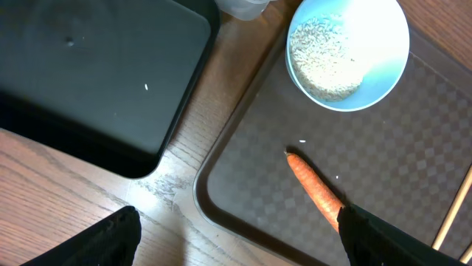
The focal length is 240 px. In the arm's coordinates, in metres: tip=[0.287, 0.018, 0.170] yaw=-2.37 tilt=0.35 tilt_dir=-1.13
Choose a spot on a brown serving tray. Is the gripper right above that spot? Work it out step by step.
Brown serving tray: pixel (243, 148)
Going straight down, the gripper lands at: (219, 143)
Offset right in the image: about 0.028 m
Offset up in the image: about -0.006 m
Image right, in the arm's axes = (cos(yaw), sin(yaw)) = (cos(-2.37), sin(-2.37)) = (-0.717, -0.697)
Image up, in the arm's axes = (-sin(yaw), cos(yaw)) = (0.697, -0.717)
Move = offset right * image right + offset up * image up = 0.028 * (-0.717, -0.697) + (-0.006) * (0.697, -0.717) = (-0.024, -0.015) m
New position = tip + move = (0.287, 0.018) + (-0.024, -0.015) = (0.263, 0.003) m
Distance to move = sqrt((-0.024)^2 + (-0.015)^2) = 0.028 m
Lined up (within 0.02 m)? 0.028 >= 0.02, so no
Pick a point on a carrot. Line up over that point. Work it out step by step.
Carrot: pixel (313, 188)
Going straight down, the gripper lands at: (219, 143)
Offset right in the image: about 0.105 m
Offset up in the image: about -0.049 m
Image right, in the arm's axes = (cos(yaw), sin(yaw)) = (cos(-2.37), sin(-2.37)) = (-0.717, -0.697)
Image up, in the arm's axes = (-sin(yaw), cos(yaw)) = (0.697, -0.717)
Move = offset right * image right + offset up * image up = 0.105 * (-0.717, -0.697) + (-0.049) * (0.697, -0.717) = (-0.109, -0.038) m
New position = tip + move = (0.287, 0.018) + (-0.109, -0.038) = (0.178, -0.020) m
Distance to move = sqrt((-0.109)^2 + (-0.038)^2) = 0.115 m
Lined up before the move (within 0.02 m)? 0.115 >= 0.02, so no
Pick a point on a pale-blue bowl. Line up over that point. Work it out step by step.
Pale-blue bowl: pixel (346, 51)
Going straight down, the gripper lands at: (219, 143)
Offset right in the image: about 0.137 m
Offset up in the image: about 0.102 m
Image right, in the arm's axes = (cos(yaw), sin(yaw)) = (cos(-2.37), sin(-2.37)) = (-0.717, -0.697)
Image up, in the arm's axes = (-sin(yaw), cos(yaw)) = (0.697, -0.717)
Move = offset right * image right + offset up * image up = 0.137 * (-0.717, -0.697) + 0.102 * (0.697, -0.717) = (-0.027, -0.169) m
New position = tip + move = (0.287, 0.018) + (-0.027, -0.169) = (0.260, -0.151) m
Distance to move = sqrt((-0.027)^2 + (-0.169)^2) = 0.171 m
Lined up before the move (within 0.02 m)? 0.171 >= 0.02, so no
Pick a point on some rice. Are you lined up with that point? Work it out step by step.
Rice: pixel (324, 63)
Going straight down, the gripper lands at: (219, 143)
Offset right in the image: about 0.109 m
Offset up in the image: about 0.088 m
Image right, in the arm's axes = (cos(yaw), sin(yaw)) = (cos(-2.37), sin(-2.37)) = (-0.717, -0.697)
Image up, in the arm's axes = (-sin(yaw), cos(yaw)) = (0.697, -0.717)
Move = offset right * image right + offset up * image up = 0.109 * (-0.717, -0.697) + 0.088 * (0.697, -0.717) = (-0.017, -0.139) m
New position = tip + move = (0.287, 0.018) + (-0.017, -0.139) = (0.270, -0.121) m
Distance to move = sqrt((-0.017)^2 + (-0.139)^2) = 0.140 m
Lined up (within 0.02 m)? 0.140 >= 0.02, so no
